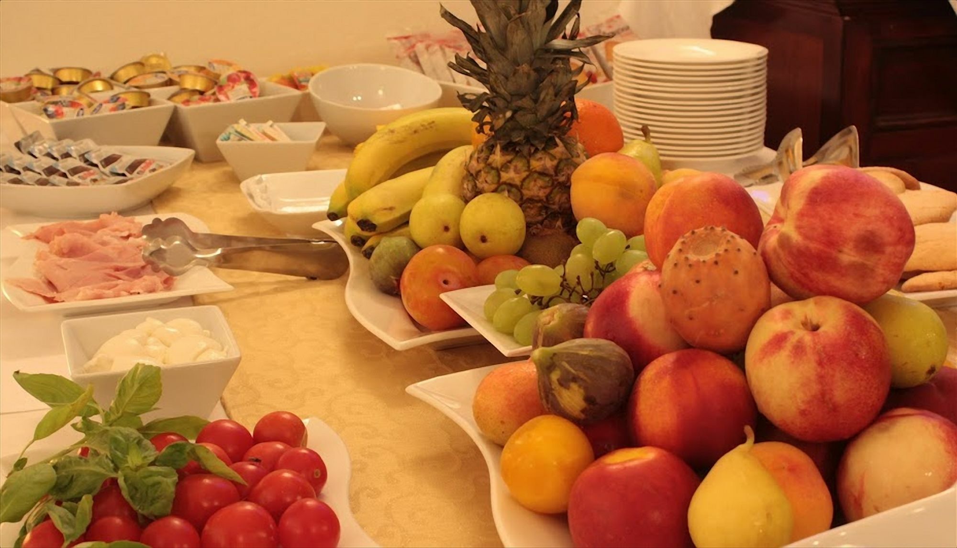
Looking at the ripe peach at (836, 235) and the serving tongs at (238, 251), what sits nearer the lens is the ripe peach.
The vector from the ripe peach at (836, 235) to the white bowl with mozzarella at (164, 346) has a length of 491 millimeters.
Taking depth into account, point (62, 190) and the serving tongs at (238, 251) are 277 millimeters apart.
Relative to the camera, the yellow banana at (406, 144) sits at a depth of 1428 millimeters.
The z-distance from the camera to the white serving platter at (385, 305) is 1279 millimeters.
